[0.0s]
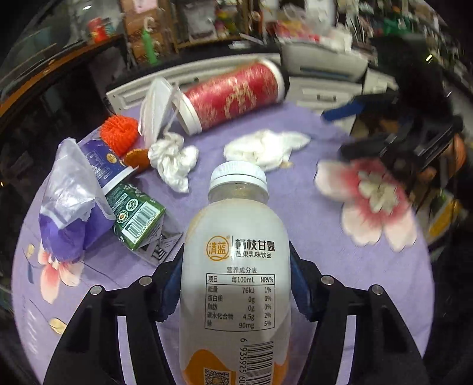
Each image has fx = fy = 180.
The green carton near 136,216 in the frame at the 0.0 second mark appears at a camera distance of 119 mm.
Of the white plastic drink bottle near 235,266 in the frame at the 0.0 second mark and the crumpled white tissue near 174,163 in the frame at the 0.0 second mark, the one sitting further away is the crumpled white tissue.
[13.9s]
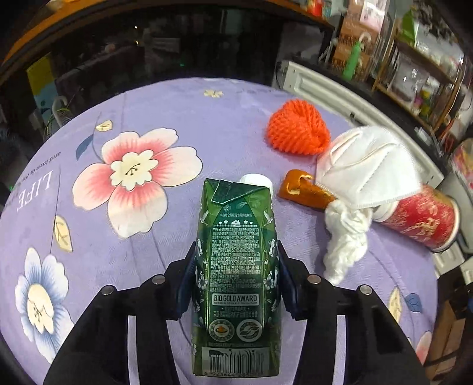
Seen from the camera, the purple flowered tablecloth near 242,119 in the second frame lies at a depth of 254 mm.
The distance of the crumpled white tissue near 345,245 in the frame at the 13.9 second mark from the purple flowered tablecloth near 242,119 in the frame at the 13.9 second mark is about 221 mm.
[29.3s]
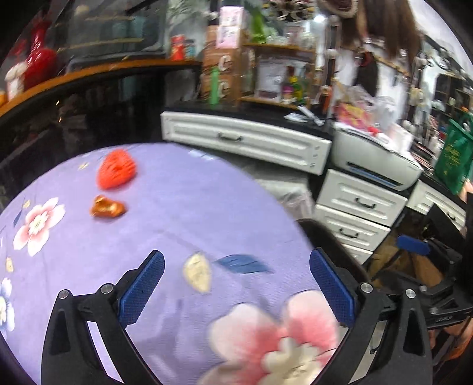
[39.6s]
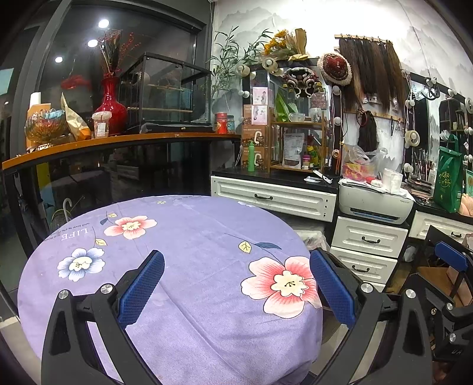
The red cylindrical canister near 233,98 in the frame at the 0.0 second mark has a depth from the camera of 218 mm.
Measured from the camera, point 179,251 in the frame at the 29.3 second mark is 199 mm away.
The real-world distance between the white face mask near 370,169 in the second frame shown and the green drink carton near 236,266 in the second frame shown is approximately 140 mm.
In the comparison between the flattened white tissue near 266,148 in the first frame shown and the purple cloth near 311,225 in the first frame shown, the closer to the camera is the purple cloth.
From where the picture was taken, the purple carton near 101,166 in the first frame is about 141 mm away.
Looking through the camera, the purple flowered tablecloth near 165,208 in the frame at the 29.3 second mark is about 253 mm away.
